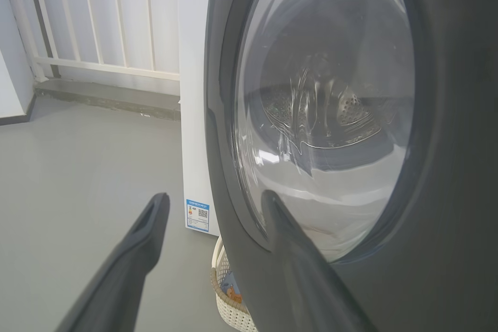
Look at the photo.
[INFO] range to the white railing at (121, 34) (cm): 117.5
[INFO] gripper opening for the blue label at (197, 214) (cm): 6.6
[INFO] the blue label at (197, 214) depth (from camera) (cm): 61.5
